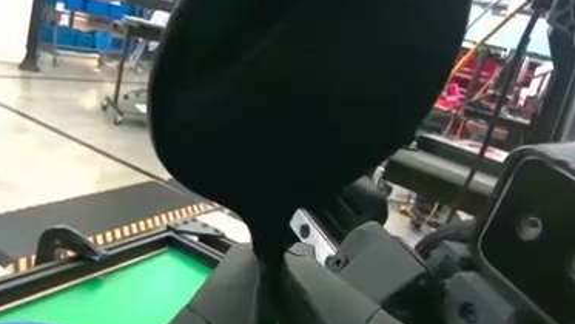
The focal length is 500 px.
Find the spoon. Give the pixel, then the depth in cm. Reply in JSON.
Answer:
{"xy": [310, 51], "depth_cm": 8.8}

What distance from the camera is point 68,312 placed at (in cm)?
46.8

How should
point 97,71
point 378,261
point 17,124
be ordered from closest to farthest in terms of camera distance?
1. point 378,261
2. point 17,124
3. point 97,71

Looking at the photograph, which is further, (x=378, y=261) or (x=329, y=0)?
(x=378, y=261)

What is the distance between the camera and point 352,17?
0.286ft

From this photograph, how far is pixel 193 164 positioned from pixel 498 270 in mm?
122

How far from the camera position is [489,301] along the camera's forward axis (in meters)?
0.166

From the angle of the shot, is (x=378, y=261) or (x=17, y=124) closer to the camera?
(x=378, y=261)

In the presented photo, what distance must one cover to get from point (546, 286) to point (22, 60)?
6.162 metres

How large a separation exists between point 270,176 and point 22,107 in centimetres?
480.7

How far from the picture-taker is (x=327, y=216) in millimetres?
221

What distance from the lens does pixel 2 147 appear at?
10.562 ft

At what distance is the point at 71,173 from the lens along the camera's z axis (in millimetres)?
3095

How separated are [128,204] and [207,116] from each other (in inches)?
116.45

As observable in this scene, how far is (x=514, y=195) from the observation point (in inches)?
6.59

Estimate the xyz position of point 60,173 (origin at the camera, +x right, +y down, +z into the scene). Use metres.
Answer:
(-1.458, 0.072, 3.047)

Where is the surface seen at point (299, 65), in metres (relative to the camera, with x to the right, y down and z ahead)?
(0.002, -0.017, 0.088)

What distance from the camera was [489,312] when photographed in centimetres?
16.5
